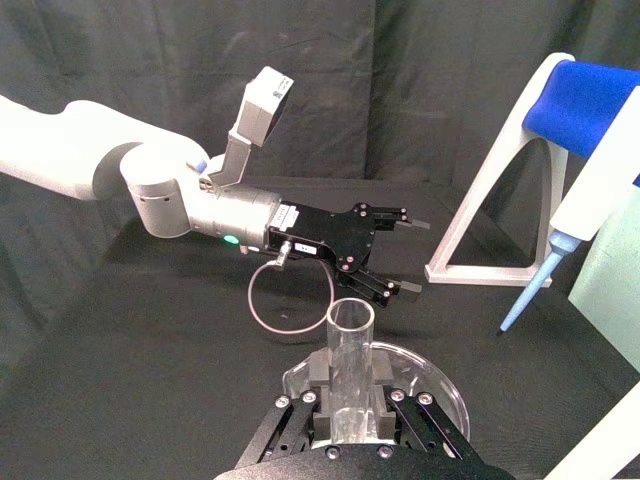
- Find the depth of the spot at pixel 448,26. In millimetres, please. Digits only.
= 681
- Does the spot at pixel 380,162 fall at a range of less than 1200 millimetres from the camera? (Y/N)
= Y
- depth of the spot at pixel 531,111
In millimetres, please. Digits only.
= 399
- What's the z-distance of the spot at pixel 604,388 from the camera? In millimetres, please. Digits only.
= 379
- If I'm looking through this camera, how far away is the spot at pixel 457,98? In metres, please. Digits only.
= 0.740
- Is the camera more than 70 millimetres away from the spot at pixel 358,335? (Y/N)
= Y
